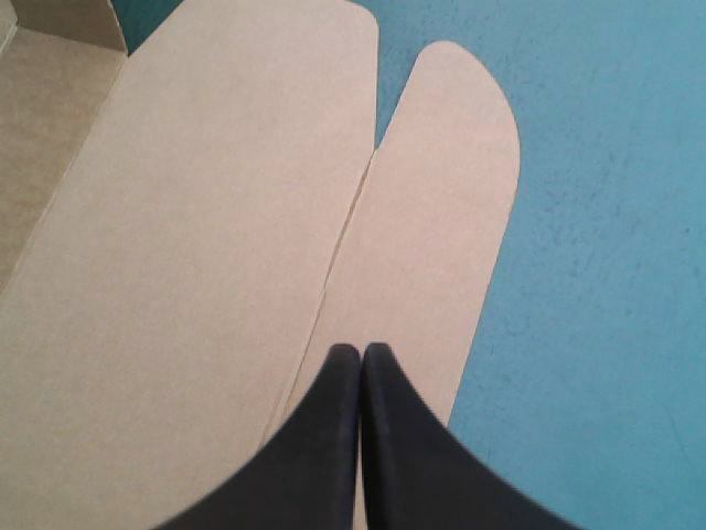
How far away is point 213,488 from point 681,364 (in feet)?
0.971

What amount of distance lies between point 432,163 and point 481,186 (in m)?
0.036

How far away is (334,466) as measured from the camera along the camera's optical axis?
73 mm

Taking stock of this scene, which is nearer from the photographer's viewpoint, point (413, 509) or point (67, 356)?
point (413, 509)

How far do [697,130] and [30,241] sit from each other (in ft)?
1.501

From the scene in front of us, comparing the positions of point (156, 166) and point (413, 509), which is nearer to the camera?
point (413, 509)

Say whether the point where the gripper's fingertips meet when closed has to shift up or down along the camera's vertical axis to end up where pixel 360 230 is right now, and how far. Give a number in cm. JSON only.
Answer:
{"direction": "up", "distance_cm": 3.8}

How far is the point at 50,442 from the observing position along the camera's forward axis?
12.74 inches

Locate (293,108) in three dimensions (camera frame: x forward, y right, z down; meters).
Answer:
(0.385, -0.041, -0.092)

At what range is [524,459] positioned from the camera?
1.081ft

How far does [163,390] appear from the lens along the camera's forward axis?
1.094 feet

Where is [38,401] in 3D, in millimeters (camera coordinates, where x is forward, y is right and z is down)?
(329, -188, 97)

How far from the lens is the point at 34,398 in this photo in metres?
0.330

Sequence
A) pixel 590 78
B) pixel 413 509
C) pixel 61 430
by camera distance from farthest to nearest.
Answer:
pixel 590 78 → pixel 61 430 → pixel 413 509

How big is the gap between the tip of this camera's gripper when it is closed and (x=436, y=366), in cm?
23.1

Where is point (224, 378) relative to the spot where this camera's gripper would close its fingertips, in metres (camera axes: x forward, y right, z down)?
(0.214, -0.080, 0.053)

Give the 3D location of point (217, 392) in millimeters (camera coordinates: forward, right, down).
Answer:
(335, -82, 94)

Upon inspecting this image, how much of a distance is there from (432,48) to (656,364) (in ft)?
0.854

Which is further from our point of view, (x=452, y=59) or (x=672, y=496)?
(x=452, y=59)

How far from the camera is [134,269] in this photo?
1.153ft

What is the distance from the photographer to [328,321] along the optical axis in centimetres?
34.8

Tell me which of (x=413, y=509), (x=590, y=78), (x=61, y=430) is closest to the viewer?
(x=413, y=509)

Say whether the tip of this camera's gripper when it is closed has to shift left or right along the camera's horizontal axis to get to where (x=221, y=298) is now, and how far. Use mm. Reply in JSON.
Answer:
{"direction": "left", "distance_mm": 85}

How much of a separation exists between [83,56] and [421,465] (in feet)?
1.329

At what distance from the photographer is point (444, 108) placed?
0.387 meters

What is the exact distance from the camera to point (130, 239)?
356mm
